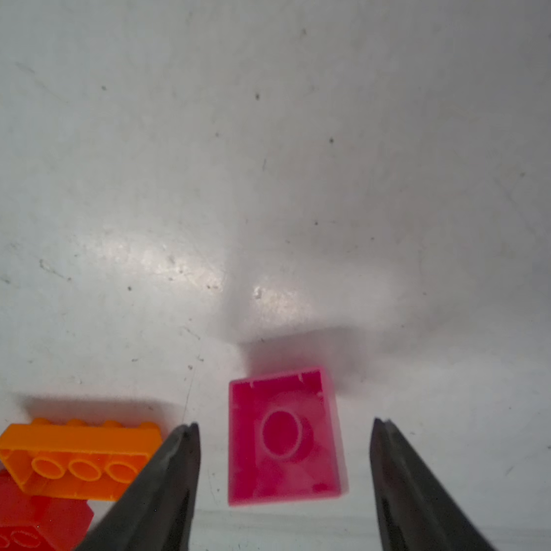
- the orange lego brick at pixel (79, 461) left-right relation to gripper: Left.
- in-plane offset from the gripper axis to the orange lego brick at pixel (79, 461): 8.1 centimetres to the left / 3.9 centimetres down.
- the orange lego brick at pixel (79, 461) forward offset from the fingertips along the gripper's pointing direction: 2.0 centimetres.
